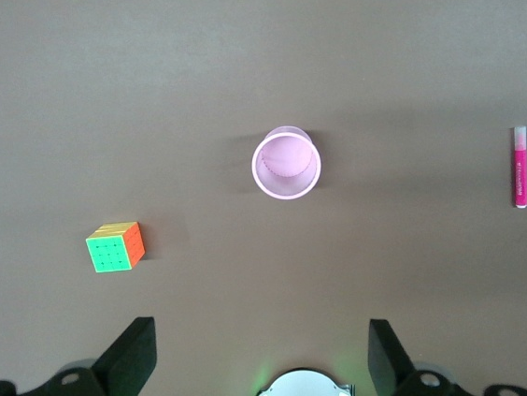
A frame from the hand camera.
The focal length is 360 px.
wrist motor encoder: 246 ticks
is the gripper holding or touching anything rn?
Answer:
Nothing, the fingers look empty
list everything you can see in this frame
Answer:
There's a pink cup, a puzzle cube, a pink marker, a white rounded object at the bottom edge and two dark gripper fingers on a grey surface.
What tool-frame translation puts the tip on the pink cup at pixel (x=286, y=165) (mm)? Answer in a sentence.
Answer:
Head 12 mm to the right, 89 mm up and 414 mm forward.
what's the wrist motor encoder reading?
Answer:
The wrist motor encoder reads 246 ticks.
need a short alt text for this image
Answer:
Gripper view of a tabletop with small objects
